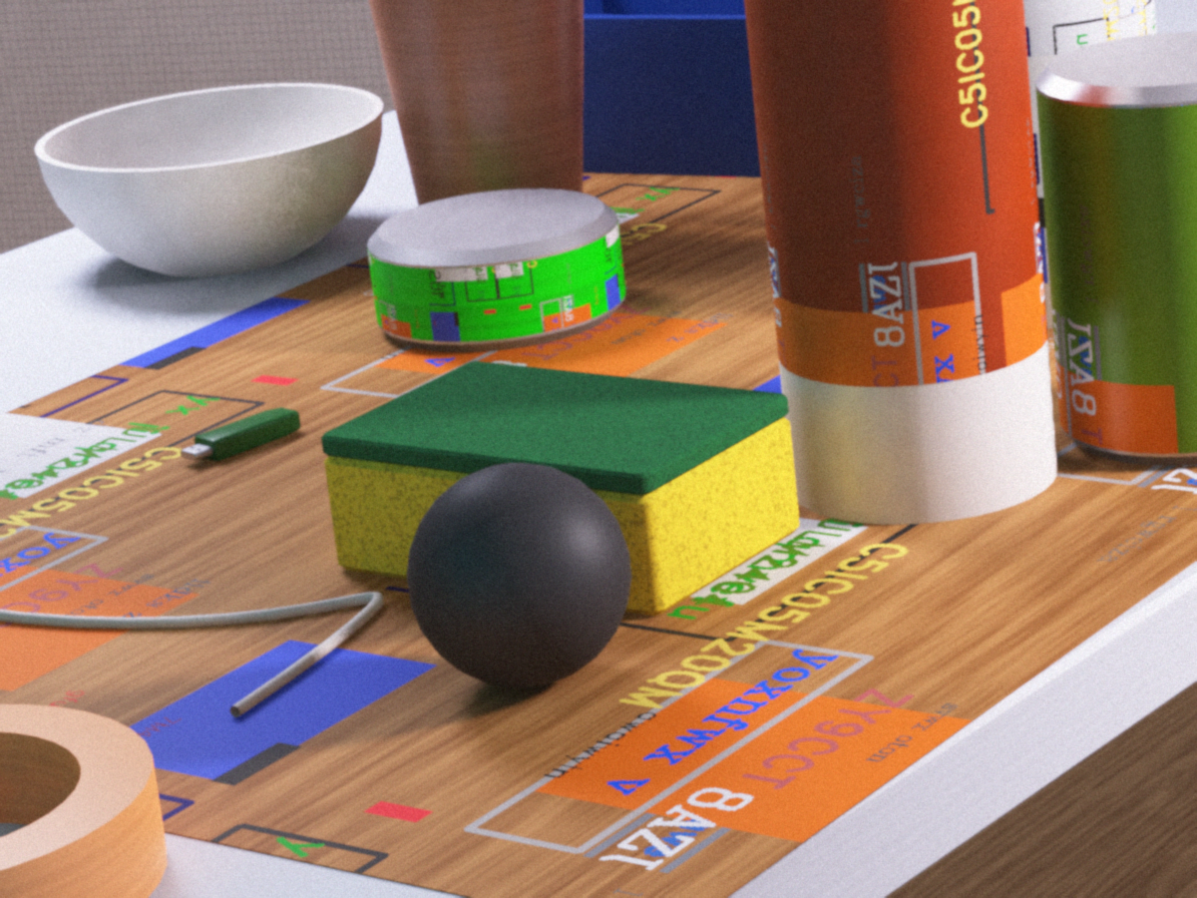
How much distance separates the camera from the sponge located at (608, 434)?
103 centimetres
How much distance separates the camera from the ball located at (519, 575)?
93 centimetres
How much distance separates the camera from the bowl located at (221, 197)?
134 centimetres
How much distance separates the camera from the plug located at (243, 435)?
118 centimetres
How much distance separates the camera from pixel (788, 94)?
103 centimetres
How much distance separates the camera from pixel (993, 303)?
104 centimetres
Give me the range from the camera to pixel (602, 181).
146 centimetres
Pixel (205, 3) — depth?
424 centimetres
